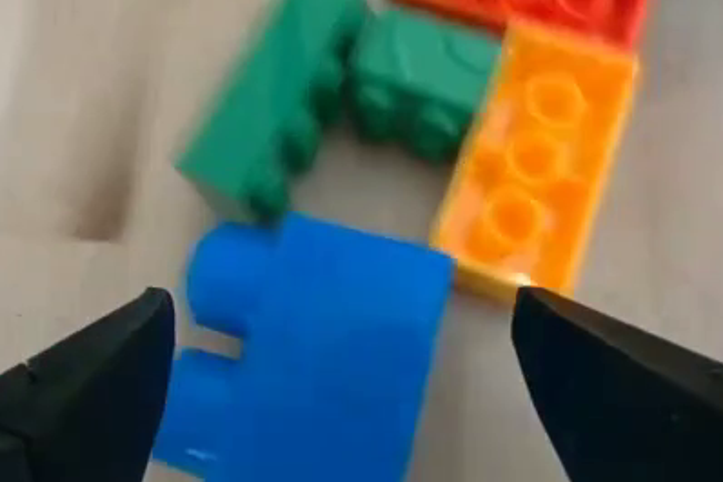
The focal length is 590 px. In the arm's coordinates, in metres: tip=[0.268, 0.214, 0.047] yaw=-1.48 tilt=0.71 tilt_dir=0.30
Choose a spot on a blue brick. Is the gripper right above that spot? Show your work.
Blue brick: pixel (311, 361)
Going straight down, the gripper lands at: (349, 321)
Offset right in the picture ≈ -0.009 m
Offset up in the picture ≈ -0.008 m
Picture right, in the arm's axes = (cos(yaw), sin(yaw)) = (cos(-1.48), sin(-1.48)) = (0.091, -0.996)
Picture up, in the arm's axes = (-sin(yaw), cos(yaw)) = (0.996, 0.091)
Move = offset right * picture right + offset up * picture up = -0.009 * (0.091, -0.996) + (-0.008) * (0.996, 0.091) = (-0.009, 0.008) m
New position = tip + move = (0.268, 0.214) + (-0.009, 0.008) = (0.259, 0.222) m
Distance to move = sqrt((-0.009)^2 + 0.008^2) = 0.012 m
Lined up (within 0.02 m)? 0.012 < 0.02, so yes
